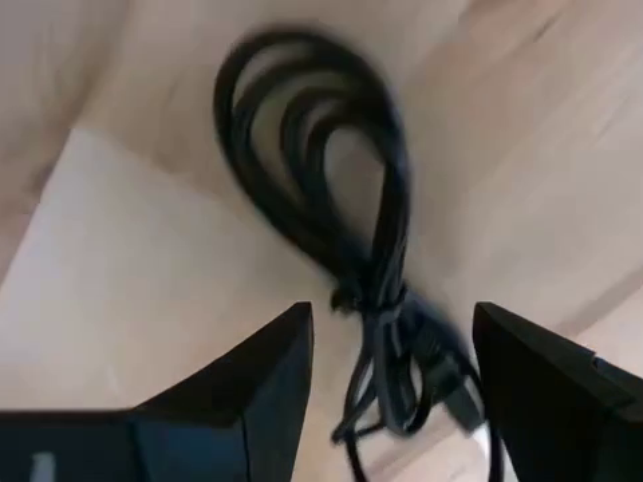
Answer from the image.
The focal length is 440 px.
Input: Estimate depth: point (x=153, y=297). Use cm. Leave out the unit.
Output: 11.4
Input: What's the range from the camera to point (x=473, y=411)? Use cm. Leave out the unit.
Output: 12.1
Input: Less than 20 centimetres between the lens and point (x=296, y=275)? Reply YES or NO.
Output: YES.
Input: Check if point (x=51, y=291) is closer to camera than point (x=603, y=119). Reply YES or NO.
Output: NO.
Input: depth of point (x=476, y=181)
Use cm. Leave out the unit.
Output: 9.7
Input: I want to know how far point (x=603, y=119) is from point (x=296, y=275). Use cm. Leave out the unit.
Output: 7.9
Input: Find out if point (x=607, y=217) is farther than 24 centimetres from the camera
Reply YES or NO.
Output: NO.
